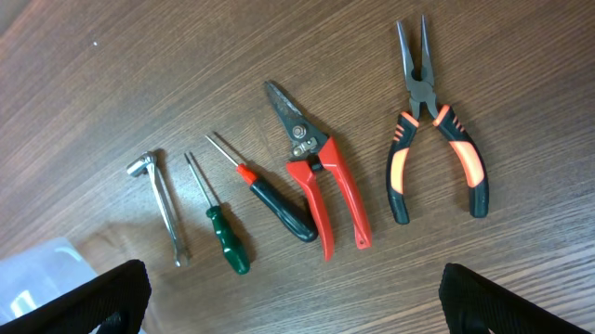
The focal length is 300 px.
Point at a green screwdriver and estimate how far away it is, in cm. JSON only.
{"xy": [234, 251], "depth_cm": 29.3}
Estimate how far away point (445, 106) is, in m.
0.229
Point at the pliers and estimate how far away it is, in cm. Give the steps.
Location: (317, 156)
Endpoints: (291, 175), (340, 154)
Size in the image = √((340 − 291)² + (175 − 154)²) = 53 px
Real size ≈ 4.7 cm
Distance = focal length × real size / size in the image = 300 × 4.7 / 53 = 26.6 cm
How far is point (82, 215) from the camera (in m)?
0.376
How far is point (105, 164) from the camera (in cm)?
35.7
